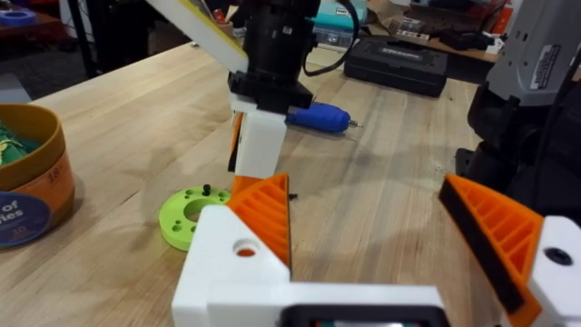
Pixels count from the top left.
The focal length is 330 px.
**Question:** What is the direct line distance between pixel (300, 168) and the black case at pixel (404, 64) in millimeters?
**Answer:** 475 mm

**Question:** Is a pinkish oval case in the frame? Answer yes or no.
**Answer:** no

